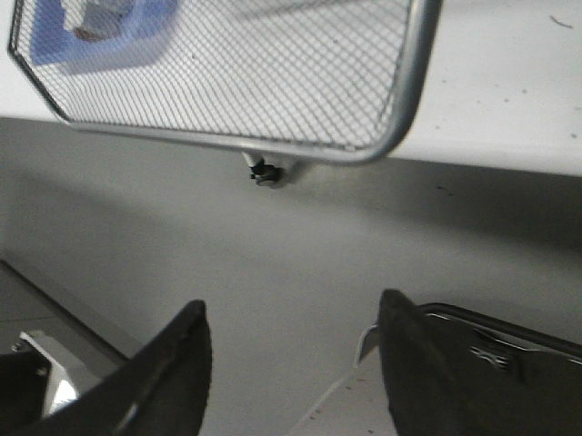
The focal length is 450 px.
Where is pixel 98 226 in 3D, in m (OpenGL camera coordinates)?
(-0.821, -0.083, -1.952)

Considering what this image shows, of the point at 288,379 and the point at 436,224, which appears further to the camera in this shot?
the point at 288,379

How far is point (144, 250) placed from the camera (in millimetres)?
1717

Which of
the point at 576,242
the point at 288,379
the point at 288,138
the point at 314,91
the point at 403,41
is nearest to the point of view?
the point at 403,41

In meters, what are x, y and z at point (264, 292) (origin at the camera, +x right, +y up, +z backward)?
(-0.071, -0.250, -1.324)

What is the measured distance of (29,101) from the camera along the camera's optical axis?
53.9 centimetres

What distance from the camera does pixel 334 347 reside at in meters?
1.150

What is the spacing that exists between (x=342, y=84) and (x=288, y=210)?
1026mm

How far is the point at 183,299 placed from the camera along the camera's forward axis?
1.552m

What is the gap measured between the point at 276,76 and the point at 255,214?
107.8 centimetres

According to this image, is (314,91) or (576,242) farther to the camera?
(576,242)

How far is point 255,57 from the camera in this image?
315mm

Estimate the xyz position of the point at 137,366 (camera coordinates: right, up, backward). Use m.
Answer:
(-0.027, -0.029, -0.081)

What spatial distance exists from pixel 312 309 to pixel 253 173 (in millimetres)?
435

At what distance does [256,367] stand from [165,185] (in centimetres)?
74.1

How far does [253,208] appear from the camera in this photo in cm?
137.5

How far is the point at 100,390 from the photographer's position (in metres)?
0.076

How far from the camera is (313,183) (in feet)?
4.043

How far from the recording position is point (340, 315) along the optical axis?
1144mm

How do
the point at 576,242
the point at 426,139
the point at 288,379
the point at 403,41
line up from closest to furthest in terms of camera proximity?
1. the point at 403,41
2. the point at 426,139
3. the point at 576,242
4. the point at 288,379

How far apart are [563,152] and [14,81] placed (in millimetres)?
633

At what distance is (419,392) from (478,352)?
77.1 cm

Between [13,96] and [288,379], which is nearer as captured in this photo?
[13,96]
